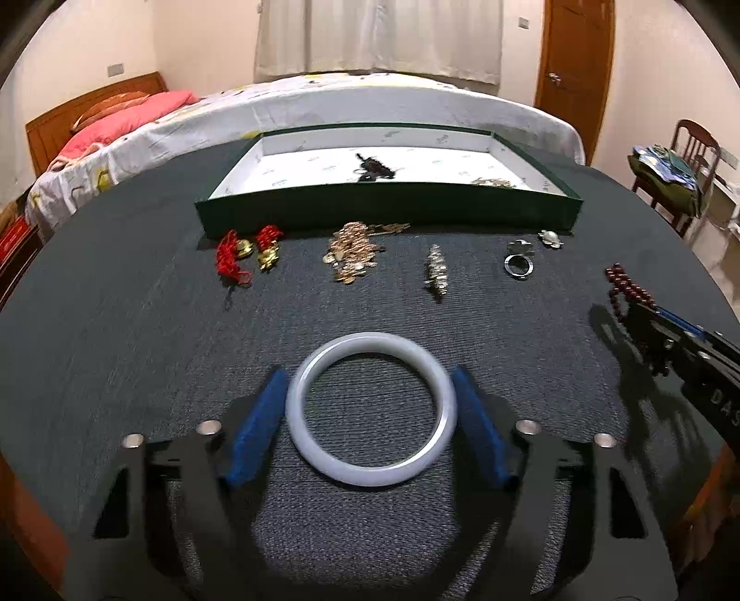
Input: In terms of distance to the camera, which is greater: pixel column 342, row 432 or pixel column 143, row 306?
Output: Pixel column 143, row 306
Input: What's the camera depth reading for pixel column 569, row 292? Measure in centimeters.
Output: 16 cm
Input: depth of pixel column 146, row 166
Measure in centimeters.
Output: 53 cm
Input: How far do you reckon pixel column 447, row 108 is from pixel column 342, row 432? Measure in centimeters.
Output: 66 cm
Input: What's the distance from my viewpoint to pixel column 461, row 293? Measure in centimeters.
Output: 16 cm
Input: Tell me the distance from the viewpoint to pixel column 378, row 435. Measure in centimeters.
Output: 11 cm
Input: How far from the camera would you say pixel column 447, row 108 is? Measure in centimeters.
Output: 52 cm
